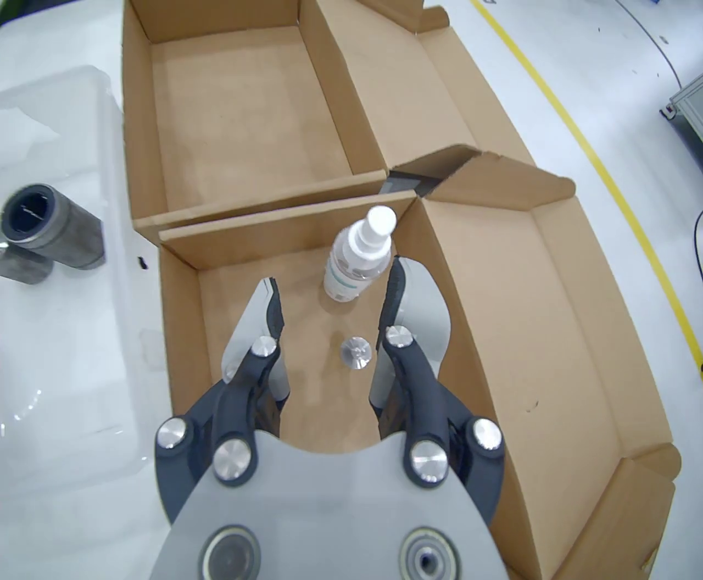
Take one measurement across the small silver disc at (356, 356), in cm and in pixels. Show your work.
Actual size ≈ 3.1 cm
Edges: (356, 336), (356, 369)
Apparent size = 369 - 336 = 33 px
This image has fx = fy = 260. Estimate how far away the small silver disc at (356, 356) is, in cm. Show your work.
Distance from the camera = focal length · actual size / apparent size = 260 · 3.1 / 33 = 24.4 cm
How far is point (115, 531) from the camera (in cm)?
19.9
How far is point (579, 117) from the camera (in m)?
1.351
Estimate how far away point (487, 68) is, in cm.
132.9
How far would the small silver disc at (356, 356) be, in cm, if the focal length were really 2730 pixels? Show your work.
Distance from the camera = focal length · actual size / apparent size = 2730 · 3.1 / 33 = 256.5 cm
